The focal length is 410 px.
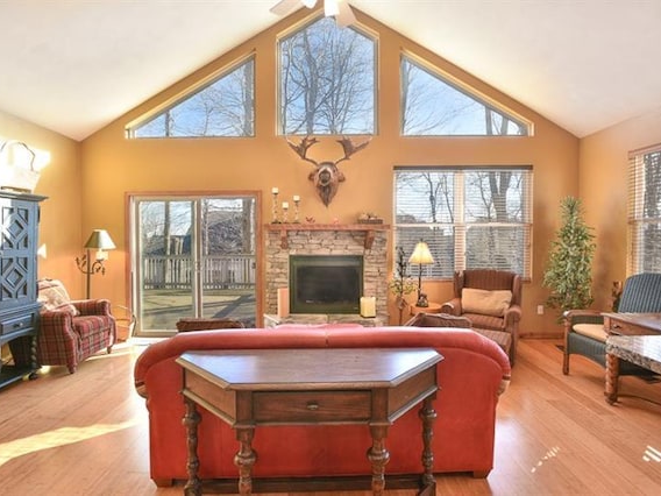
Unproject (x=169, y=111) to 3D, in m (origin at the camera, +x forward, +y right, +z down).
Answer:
(6.07, -2.39, -2.03)

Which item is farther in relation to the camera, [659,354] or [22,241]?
[22,241]

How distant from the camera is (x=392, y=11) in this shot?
543 cm

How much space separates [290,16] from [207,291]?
4194 mm

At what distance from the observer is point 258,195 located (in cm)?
594

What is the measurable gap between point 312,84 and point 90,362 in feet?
15.5

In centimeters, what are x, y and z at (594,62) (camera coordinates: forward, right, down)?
(438, 278, -196)

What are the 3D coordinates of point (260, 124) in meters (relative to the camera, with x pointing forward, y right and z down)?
(5.97, -1.03, -1.80)

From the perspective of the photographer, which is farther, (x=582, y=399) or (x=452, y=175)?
(x=452, y=175)

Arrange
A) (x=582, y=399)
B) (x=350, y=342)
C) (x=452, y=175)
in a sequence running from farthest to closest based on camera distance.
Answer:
(x=452, y=175) → (x=582, y=399) → (x=350, y=342)

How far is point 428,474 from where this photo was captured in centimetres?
218

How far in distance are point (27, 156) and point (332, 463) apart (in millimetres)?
5061

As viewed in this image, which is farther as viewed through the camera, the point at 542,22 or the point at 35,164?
the point at 35,164

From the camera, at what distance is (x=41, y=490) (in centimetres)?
228

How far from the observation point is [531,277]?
19.6 feet

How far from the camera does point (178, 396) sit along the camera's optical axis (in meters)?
2.22

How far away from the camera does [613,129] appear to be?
524 centimetres

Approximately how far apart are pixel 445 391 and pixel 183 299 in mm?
4728

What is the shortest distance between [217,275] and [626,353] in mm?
5290

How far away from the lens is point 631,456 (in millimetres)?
2683

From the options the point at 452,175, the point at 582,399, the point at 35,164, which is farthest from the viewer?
the point at 452,175

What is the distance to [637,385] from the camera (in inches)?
158

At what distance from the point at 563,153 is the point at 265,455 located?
229 inches
